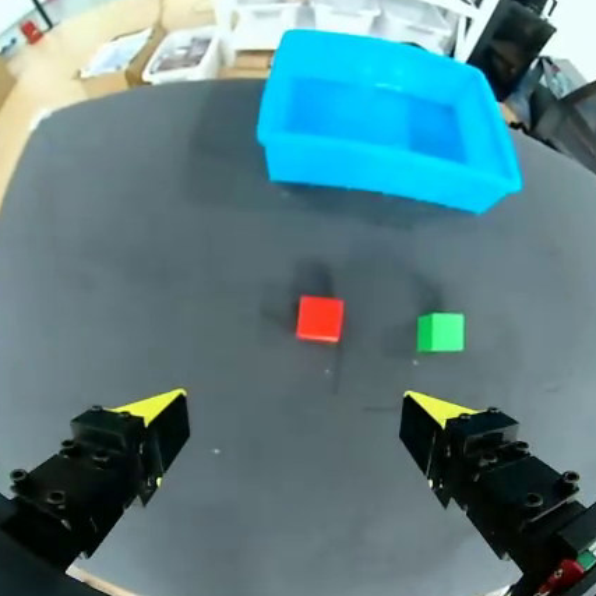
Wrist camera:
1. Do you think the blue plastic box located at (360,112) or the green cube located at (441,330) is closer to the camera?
the green cube
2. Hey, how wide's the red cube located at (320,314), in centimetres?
3.1 centimetres or so.
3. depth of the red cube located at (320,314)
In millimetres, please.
It's about 211 millimetres away.
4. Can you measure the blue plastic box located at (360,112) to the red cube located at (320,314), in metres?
Just about 0.227 metres.
